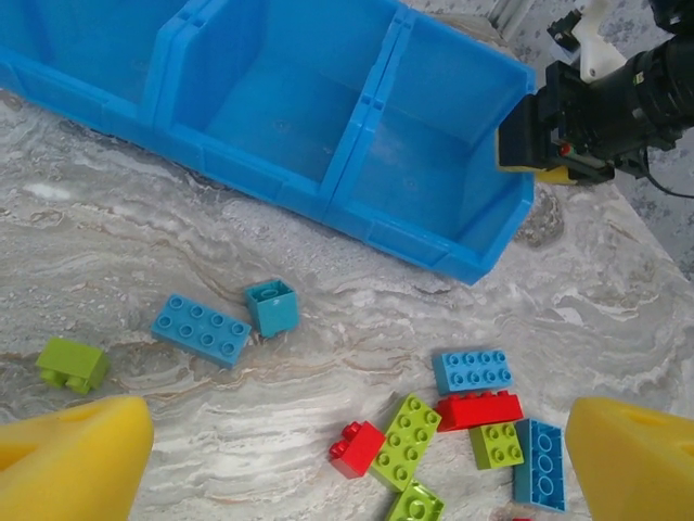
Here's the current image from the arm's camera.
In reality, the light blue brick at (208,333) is 3.4 centimeters wide.
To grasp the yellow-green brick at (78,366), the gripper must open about 2.6 centimeters.
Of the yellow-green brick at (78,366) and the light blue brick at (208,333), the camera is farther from the light blue brick.
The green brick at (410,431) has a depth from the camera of 31.8 centimeters.
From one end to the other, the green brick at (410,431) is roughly 6.5 centimeters.
